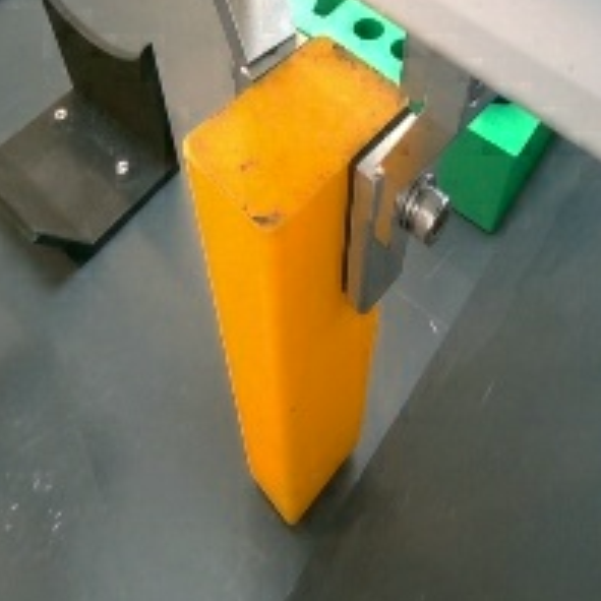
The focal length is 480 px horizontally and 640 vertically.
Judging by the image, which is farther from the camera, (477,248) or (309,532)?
(477,248)

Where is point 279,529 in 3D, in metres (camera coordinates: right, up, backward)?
(-0.010, -0.085, -0.231)

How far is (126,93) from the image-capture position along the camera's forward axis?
1.082 ft

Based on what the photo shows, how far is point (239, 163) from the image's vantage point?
0.12m

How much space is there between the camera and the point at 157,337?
0.28 metres

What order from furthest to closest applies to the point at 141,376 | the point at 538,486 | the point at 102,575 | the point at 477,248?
the point at 477,248 > the point at 141,376 > the point at 102,575 > the point at 538,486

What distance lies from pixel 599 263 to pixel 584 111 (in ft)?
0.60

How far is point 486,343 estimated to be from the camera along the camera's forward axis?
23.4 centimetres

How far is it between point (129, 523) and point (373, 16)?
293 mm

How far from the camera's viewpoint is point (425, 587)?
160mm

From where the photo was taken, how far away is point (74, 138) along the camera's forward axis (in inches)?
14.17

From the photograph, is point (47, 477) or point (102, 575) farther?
point (47, 477)

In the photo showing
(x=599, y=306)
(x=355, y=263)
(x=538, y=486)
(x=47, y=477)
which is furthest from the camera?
(x=47, y=477)

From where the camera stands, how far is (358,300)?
5.49 inches

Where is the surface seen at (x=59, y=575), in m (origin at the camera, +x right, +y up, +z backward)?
(-0.116, -0.099, -0.224)

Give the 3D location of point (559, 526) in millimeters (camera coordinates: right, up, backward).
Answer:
(79, -52, -142)

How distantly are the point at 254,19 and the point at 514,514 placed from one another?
0.464ft

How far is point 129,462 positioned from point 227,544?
6.4 centimetres

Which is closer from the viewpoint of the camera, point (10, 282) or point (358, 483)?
point (358, 483)

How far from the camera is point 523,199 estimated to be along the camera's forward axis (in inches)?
12.34

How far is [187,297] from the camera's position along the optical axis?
0.30 metres

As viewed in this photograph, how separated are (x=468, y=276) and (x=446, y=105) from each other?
0.21 metres

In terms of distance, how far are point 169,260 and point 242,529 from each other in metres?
0.14
